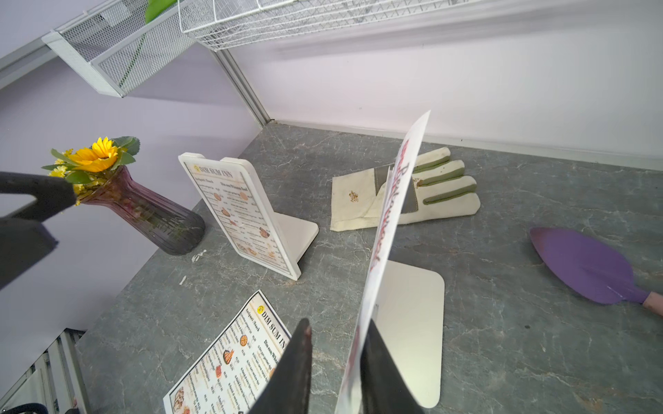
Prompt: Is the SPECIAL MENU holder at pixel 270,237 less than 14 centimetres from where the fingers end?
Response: no

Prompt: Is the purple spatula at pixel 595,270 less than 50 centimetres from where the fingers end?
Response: yes

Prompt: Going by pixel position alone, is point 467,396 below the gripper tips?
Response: yes

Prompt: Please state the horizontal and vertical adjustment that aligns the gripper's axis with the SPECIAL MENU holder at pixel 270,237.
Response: left by 9.9 centimetres, then down by 11.9 centimetres

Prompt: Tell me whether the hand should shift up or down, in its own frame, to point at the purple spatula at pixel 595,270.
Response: down

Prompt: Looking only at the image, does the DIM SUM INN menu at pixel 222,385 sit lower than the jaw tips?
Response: yes

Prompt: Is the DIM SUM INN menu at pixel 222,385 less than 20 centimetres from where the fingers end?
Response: no

